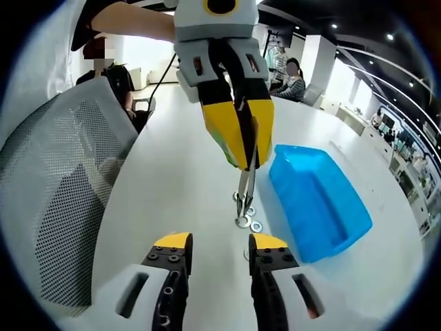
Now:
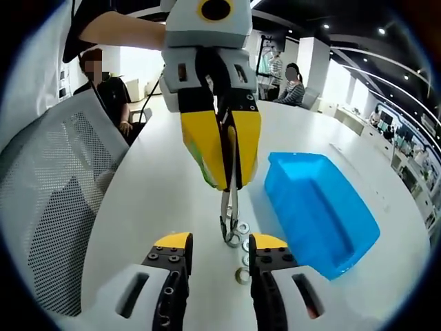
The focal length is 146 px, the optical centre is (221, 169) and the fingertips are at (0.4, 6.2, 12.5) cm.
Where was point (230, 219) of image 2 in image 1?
[245, 197]
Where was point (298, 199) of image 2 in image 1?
[301, 187]
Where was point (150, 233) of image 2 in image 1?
[158, 225]
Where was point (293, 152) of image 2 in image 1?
[296, 145]
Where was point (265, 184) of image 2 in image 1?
[270, 173]
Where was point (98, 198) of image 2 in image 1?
[105, 186]
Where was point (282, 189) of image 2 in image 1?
[286, 178]
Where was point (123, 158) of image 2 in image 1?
[132, 146]
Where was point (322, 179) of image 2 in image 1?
[322, 173]
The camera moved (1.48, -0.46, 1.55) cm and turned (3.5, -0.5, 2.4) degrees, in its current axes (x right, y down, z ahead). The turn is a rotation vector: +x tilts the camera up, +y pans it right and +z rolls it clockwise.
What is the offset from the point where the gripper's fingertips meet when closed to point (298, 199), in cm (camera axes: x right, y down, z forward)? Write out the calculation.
Same point in image 1: (301, 187)
Lens distortion: too large to triangulate
Depth: about 13.1 cm
Right of the camera: about 7.8 cm
Down from the camera: about 3.1 cm
Offset = (right, down, depth) - fingertips = (7.8, 3.1, 13.1) - (0.4, 6.2, 12.5) = (7.4, -3.1, 0.6) cm
Between the fingers? no
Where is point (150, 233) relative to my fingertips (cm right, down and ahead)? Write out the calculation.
Same point in image 1: (158, 225)
Lens distortion: too large to triangulate
Depth: about 13.7 cm
Right of the camera: about -7.9 cm
Down from the camera: about 7.2 cm
Offset = (right, down, depth) - fingertips = (-7.9, 7.2, 13.7) - (0.4, 6.2, 12.5) = (-8.3, 1.0, 1.2) cm
Between the fingers? no
